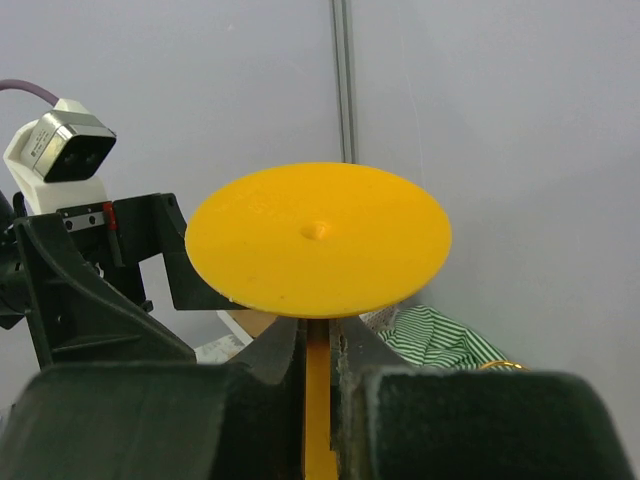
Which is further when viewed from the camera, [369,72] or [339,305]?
[369,72]

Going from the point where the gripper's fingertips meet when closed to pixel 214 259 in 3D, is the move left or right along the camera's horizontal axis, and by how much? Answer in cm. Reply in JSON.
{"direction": "left", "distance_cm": 2.6}

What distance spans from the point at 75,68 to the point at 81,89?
0.030 m

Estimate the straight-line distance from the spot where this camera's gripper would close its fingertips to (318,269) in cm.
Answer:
5.6

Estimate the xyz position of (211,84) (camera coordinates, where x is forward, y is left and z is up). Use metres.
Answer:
(0.686, 0.197, 0.282)

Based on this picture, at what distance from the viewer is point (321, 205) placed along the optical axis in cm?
11.6

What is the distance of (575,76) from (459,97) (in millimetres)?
168

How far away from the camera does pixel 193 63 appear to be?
658 millimetres

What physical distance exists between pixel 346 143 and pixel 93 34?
487 millimetres

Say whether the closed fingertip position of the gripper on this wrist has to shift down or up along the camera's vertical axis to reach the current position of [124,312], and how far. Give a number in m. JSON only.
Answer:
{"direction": "down", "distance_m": 0.020}

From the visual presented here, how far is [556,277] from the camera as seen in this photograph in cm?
52.9

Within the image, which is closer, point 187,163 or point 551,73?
point 551,73

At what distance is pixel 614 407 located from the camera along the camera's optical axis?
1.698ft

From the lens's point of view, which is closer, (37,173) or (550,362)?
(37,173)

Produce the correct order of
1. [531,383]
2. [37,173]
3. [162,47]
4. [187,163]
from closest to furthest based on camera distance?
1. [531,383]
2. [37,173]
3. [162,47]
4. [187,163]

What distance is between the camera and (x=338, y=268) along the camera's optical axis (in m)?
0.095

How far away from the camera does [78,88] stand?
0.595 meters

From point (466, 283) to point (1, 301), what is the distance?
638mm

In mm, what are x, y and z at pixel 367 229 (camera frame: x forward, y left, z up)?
(107, -12, 4)

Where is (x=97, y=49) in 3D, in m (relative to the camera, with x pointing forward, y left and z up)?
(0.588, 0.344, 0.297)

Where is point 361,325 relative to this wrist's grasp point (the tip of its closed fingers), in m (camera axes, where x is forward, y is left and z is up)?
(-0.048, -0.010, -0.002)

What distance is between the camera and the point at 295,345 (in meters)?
0.088

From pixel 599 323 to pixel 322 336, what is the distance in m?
0.543

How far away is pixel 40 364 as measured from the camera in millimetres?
218

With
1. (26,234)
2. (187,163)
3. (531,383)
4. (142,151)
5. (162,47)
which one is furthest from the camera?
(187,163)

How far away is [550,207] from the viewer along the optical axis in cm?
50.4

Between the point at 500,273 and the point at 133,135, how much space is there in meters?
0.644
